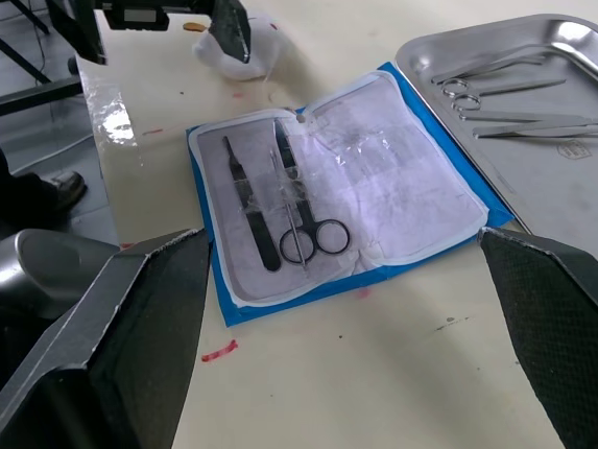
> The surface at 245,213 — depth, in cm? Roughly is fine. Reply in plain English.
The z-distance from the camera to the surface at 245,213 is 27 centimeters.
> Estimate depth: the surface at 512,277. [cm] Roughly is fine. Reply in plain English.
In this image, the depth of the surface at 512,277 is roughly 9 centimeters.
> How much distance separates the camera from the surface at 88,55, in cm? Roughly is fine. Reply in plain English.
The depth of the surface at 88,55 is 19 centimeters.
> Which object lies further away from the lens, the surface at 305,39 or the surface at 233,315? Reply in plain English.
For the surface at 305,39 versus the surface at 233,315, the deeper object is the surface at 305,39.
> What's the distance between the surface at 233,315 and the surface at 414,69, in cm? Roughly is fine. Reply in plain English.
In the real scene, the surface at 233,315 and the surface at 414,69 are separated by 26 centimeters, point to point.
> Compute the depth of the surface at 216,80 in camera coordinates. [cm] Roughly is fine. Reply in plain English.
The estimated depth of the surface at 216,80 from the camera is 36 centimeters.
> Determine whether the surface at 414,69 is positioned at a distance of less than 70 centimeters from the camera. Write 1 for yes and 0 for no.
1
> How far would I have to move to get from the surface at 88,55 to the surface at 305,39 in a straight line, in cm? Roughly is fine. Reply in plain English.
A straight line from the surface at 88,55 to the surface at 305,39 would be 25 centimeters long.
